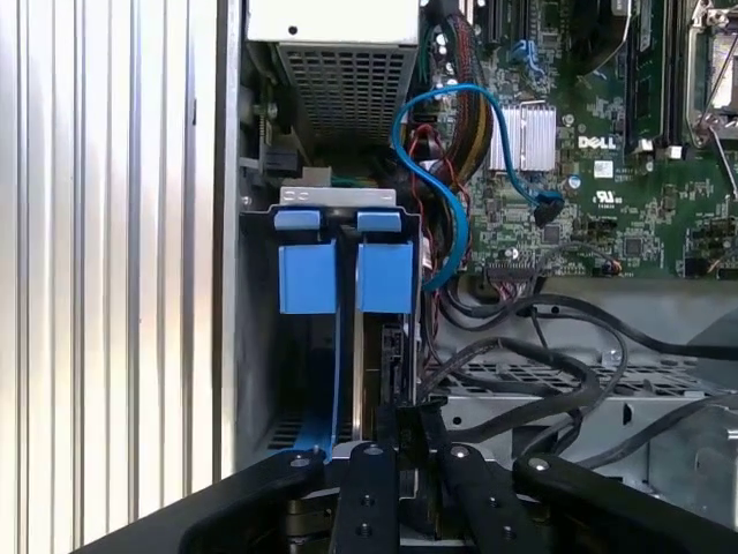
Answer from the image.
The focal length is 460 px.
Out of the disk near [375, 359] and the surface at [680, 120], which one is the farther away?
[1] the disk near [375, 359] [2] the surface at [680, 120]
2

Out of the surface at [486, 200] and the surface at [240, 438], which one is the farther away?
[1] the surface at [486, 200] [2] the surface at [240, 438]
1

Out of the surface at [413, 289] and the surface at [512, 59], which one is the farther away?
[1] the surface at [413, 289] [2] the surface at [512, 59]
2

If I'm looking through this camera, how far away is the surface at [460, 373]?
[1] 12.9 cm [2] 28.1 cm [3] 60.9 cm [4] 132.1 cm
2

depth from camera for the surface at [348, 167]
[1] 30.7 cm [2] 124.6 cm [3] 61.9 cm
1

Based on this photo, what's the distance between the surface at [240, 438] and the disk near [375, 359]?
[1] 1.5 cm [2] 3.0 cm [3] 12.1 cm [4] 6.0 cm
4

